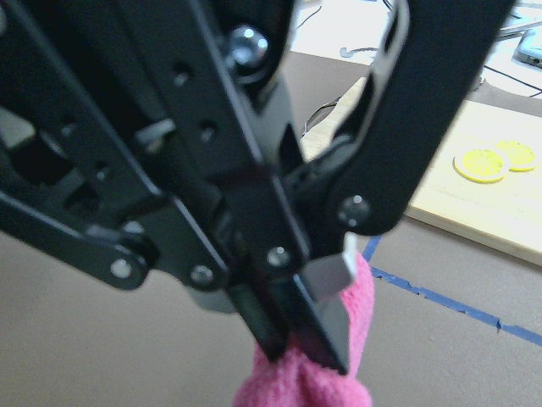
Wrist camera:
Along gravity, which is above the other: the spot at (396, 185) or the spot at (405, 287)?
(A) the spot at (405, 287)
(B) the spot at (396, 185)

B

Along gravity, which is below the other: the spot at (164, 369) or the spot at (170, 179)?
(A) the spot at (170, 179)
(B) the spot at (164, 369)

B

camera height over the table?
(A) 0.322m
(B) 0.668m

A

